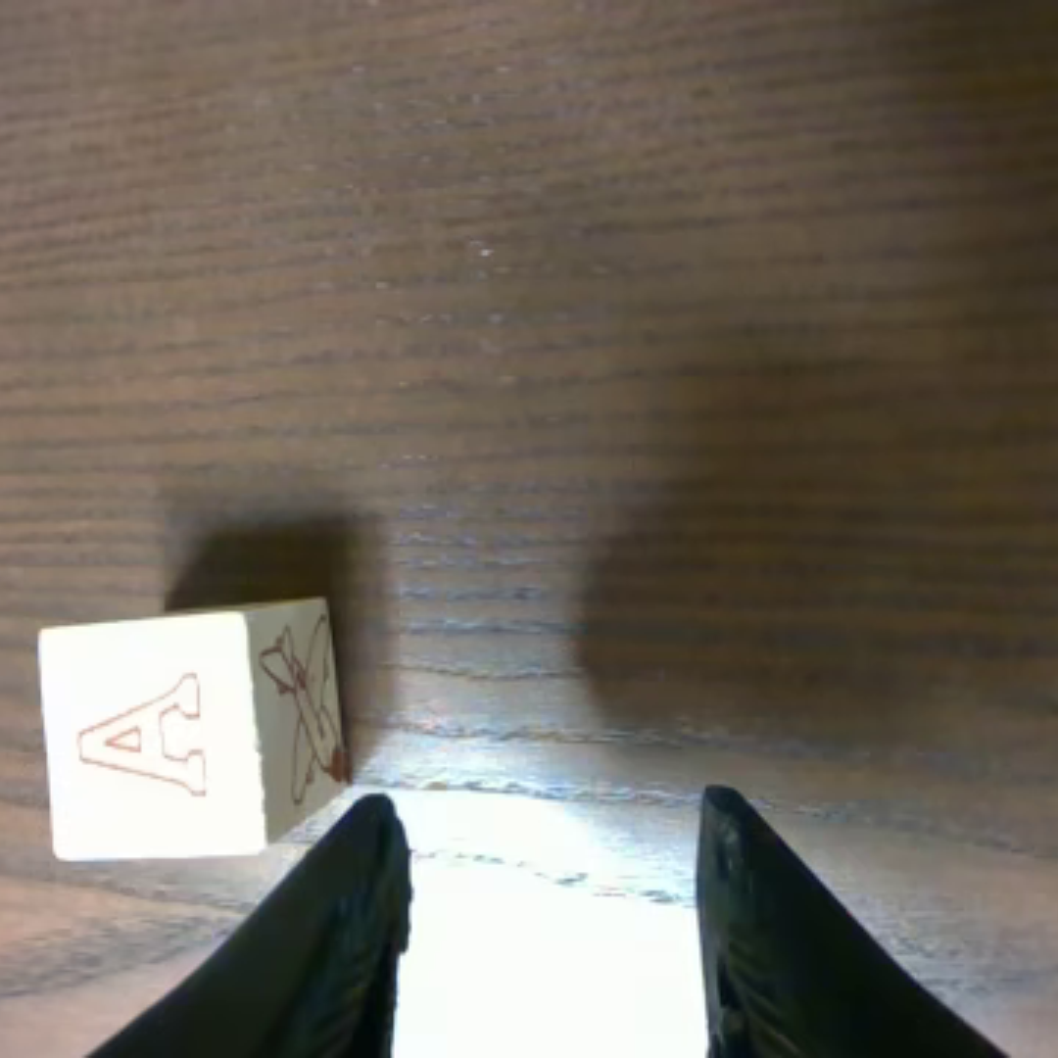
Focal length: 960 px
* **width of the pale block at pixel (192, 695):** 38 millimetres
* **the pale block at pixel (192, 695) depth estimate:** 118 millimetres
